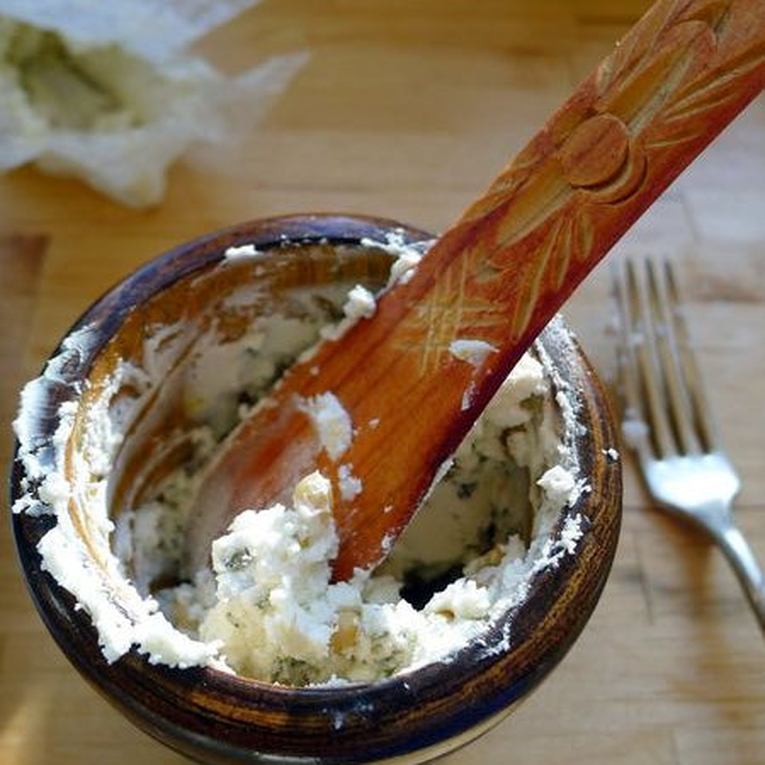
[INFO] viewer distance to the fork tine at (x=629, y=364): 0.384 metres
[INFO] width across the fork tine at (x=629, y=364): 0.004 metres
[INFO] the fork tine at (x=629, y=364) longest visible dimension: 0.045 metres
